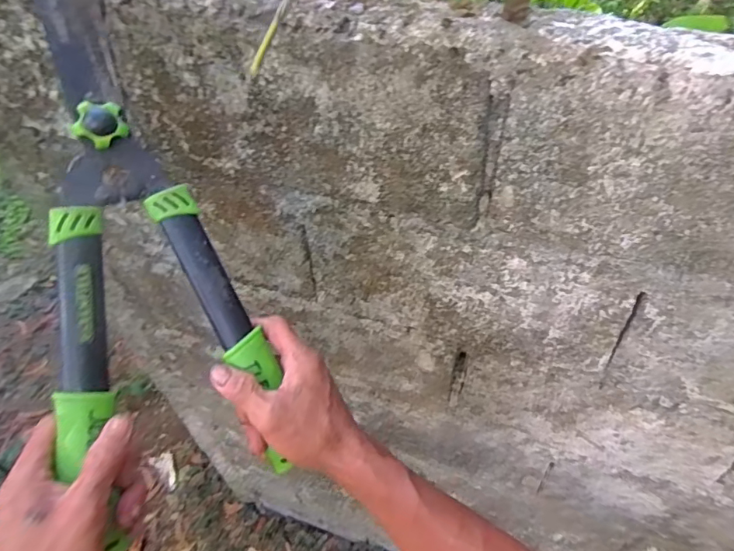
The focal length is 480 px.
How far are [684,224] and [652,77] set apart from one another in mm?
154

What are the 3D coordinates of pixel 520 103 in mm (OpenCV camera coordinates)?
(133, -148, 383)

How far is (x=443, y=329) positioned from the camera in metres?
0.655

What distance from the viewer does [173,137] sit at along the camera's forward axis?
0.573 meters

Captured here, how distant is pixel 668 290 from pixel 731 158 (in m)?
0.170

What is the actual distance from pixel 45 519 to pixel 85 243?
19.0cm

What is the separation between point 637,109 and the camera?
351 mm

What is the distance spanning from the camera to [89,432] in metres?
0.401

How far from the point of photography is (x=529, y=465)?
832mm

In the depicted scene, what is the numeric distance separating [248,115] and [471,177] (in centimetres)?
24.2

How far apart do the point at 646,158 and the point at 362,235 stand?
327mm

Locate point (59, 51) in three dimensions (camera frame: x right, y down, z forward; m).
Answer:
(-0.236, -0.177, 0.394)

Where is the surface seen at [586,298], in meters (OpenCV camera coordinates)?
(0.254, 0.026, 0.521)

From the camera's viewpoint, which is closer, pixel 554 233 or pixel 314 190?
pixel 554 233

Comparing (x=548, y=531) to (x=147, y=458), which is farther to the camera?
(x=147, y=458)

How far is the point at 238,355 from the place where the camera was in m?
0.442

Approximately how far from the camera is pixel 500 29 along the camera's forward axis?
0.359 metres

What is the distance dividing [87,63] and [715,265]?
592mm

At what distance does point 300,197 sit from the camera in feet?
1.894

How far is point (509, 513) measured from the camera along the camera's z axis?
3.376 ft

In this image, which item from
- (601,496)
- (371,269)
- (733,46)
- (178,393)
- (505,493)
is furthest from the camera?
(178,393)

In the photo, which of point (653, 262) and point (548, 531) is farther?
point (548, 531)

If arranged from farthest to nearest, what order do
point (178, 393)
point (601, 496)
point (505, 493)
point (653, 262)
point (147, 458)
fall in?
1. point (147, 458)
2. point (178, 393)
3. point (505, 493)
4. point (601, 496)
5. point (653, 262)
